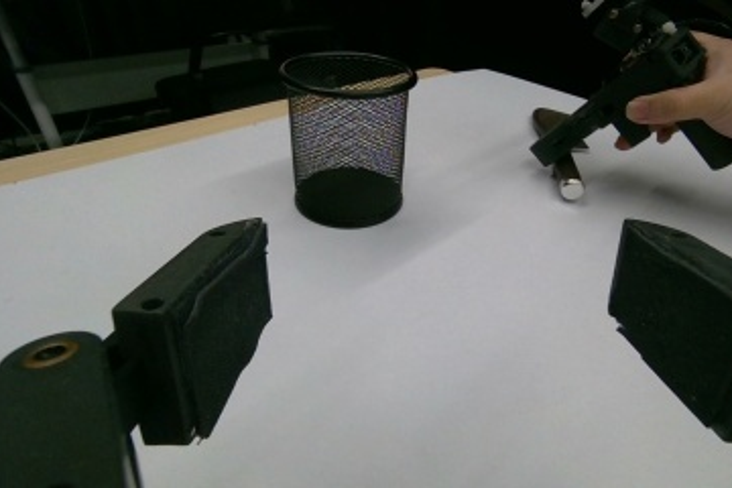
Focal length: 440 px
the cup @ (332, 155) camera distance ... 28.4 cm
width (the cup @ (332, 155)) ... 7.4 cm
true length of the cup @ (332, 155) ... 12.8 cm
